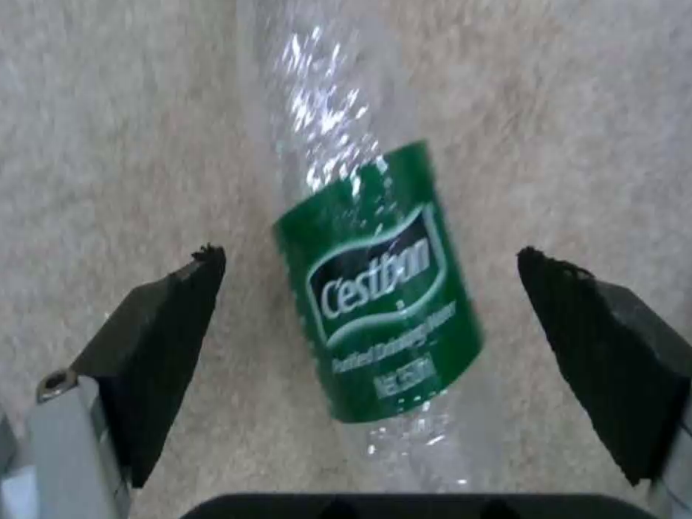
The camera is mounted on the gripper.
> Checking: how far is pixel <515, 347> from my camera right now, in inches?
Close to 7.0 inches.
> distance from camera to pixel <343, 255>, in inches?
The camera is 4.1 inches from pixel <343, 255>.
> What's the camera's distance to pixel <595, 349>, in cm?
Its depth is about 9.1 centimetres.
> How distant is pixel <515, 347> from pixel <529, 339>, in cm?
Estimated: 0.8 centimetres.
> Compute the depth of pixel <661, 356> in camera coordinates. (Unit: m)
Maybe 0.074 metres.
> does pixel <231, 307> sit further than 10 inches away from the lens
Nope
